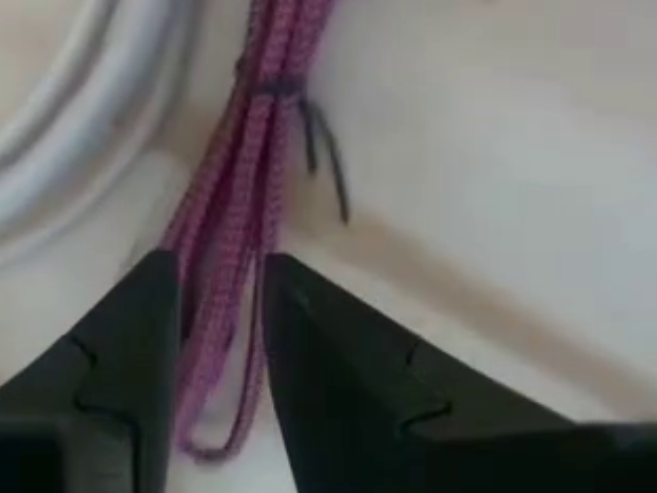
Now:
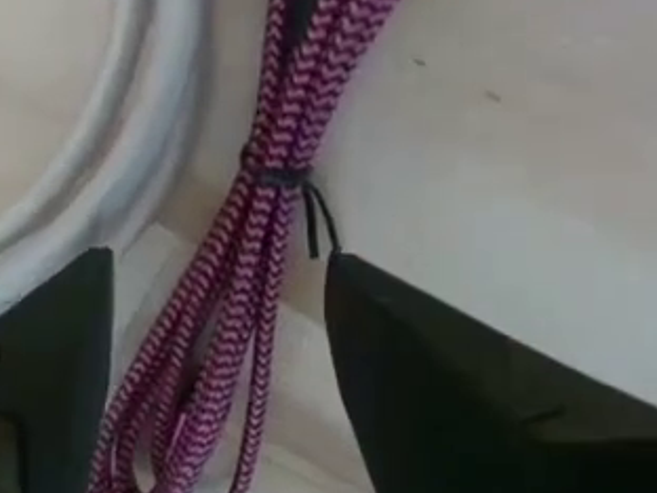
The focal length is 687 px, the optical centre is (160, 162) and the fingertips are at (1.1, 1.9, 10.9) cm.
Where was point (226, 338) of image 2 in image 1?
[226, 263]
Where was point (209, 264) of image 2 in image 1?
[208, 181]
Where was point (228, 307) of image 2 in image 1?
[228, 226]
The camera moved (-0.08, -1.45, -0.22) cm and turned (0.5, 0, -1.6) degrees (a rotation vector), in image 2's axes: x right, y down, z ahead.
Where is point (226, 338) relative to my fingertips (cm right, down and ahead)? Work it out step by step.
Same point in image 1: (226, 263)
Lens distortion: small
Corrected for the turn = (226, 263) rotated by (-0.5, 0, 1.6) degrees = (223, 271)
Disparity in y = 271 − 338 = -67 px
Pixels from centre = 271 − 162 = 109 px
Depth = (focal length × move down − pixels from centre × move ahead) / disparity = (687 × (-1.45) − 109 × (-0.22)) / (-67) = (-996.15 − (-23.98)) / (-67) = -972.17 / (-67) = 14.5 cm
Right of the camera = (x − centre x) × depth / focal length = (226 − 160) × 14.5 / 687 = 1.4 cm
Down from the camera = (y − centre y) × depth / focal length = (338 − 162) × 14.5 / 687 = 3.7 cm
From the fingertips = (right, down, depth) − fingertips = (1.4, 3.7, 14.5) − (1.1, 1.9, 10.9) = (0.3, 1.8, 3.6) cm
Is that point where the fingertips would close? no
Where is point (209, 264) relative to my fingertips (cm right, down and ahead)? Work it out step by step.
Same point in image 1: (208, 181)
Lens distortion: small
Corrected for the turn = (208, 181) rotated by (-0.5, 0, 1.6) degrees = (207, 188)
Disparity in y = 188 − 264 = -76 px
Pixels from centre = 188 − 162 = 26 px
Depth = (focal length × move down − pixels from centre × move ahead) / disparity = (687 × (-1.45) − 26 × (-0.22)) / (-76) = (-996.15 − (-5.72)) / (-76) = -990.43 / (-76) = 13.0 cm
Right of the camera = (x − centre x) × depth / focal length = (209 − 160) × 13.0 / 687 = 0.9 cm
Down from the camera = (y − centre y) × depth / focal length = (264 − 162) × 13.0 / 687 = 1.9 cm
From the fingertips = (right, down, depth) − fingertips = (0.9, 1.9, 13.0) − (1.1, 1.9, 10.9) = (-0.2, 0.0, 2.1) cm
Is that point where the fingertips would close? no
